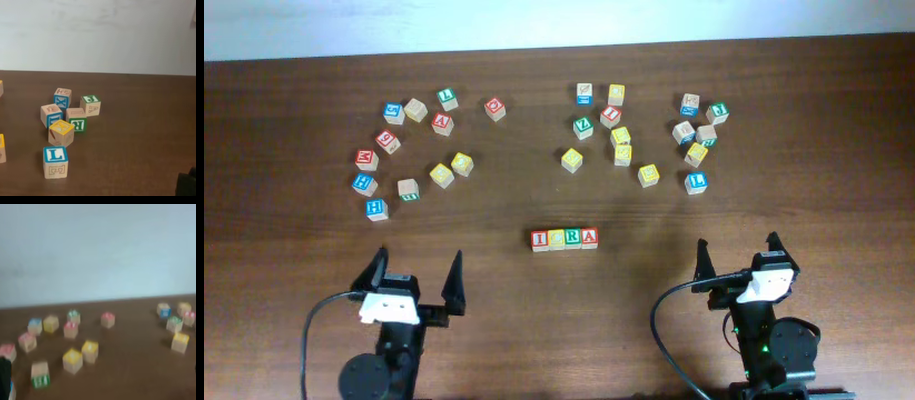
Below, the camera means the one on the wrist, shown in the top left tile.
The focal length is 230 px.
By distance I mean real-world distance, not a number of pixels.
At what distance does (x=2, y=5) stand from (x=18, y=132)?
1.108 feet

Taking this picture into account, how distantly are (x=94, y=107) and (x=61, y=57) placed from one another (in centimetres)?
22.9

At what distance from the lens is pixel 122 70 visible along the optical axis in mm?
668

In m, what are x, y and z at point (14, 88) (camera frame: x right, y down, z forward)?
(-0.200, -0.024, 0.519)

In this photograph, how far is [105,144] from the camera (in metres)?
0.38

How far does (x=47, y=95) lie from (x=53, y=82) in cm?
7.1

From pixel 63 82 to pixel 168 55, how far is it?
0.976 ft

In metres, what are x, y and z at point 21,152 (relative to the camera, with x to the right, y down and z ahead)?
(-0.118, 0.085, 0.338)

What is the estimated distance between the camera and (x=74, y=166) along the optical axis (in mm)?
329

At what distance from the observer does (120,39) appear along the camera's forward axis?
624 mm

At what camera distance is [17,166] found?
0.31 meters

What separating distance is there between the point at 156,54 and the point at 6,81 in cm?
40.7

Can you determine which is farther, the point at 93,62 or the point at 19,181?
the point at 93,62

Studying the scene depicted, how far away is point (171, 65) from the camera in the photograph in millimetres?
683

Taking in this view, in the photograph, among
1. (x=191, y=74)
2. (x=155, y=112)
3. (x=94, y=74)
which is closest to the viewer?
(x=155, y=112)

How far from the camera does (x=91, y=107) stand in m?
0.45

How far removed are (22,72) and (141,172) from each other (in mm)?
419

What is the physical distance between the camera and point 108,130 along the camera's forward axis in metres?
0.42

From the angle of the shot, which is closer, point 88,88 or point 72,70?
point 88,88

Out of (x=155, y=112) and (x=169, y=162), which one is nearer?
(x=169, y=162)

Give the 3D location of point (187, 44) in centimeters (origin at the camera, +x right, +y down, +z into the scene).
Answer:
(22.9, -14.1, 65.8)

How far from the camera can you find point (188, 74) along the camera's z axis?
70.5 cm

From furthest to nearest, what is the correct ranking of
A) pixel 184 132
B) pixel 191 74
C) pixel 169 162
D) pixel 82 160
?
pixel 191 74, pixel 184 132, pixel 169 162, pixel 82 160
